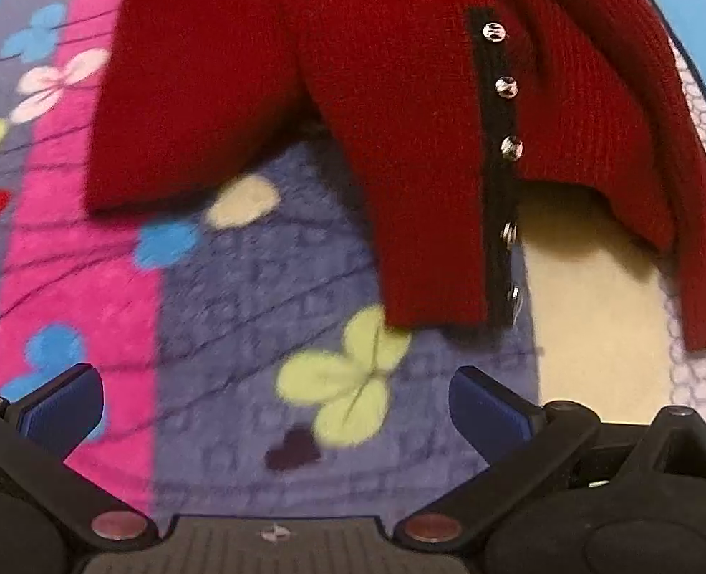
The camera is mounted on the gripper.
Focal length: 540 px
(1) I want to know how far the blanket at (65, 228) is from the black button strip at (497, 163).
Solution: about 256 millimetres
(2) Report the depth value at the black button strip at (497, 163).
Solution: about 259 millimetres
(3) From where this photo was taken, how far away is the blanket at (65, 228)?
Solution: about 295 millimetres
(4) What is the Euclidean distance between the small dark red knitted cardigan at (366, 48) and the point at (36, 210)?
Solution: about 230 millimetres
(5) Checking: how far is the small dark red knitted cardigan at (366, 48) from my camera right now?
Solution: about 266 millimetres
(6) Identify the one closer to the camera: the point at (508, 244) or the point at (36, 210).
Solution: the point at (508, 244)
